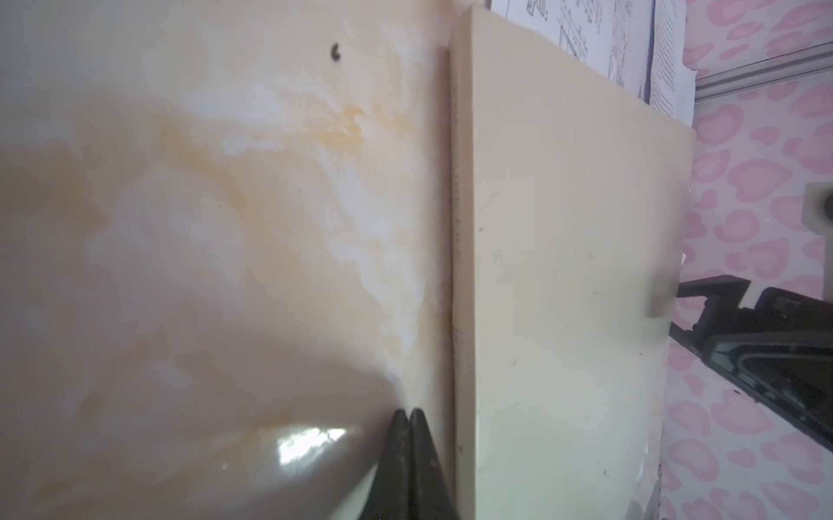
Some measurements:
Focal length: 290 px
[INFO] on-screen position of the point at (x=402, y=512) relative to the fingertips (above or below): below
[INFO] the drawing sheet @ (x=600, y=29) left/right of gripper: right
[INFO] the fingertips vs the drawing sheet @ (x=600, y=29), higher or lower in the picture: lower
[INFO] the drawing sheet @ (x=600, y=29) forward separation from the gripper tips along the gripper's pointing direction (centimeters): 18.3
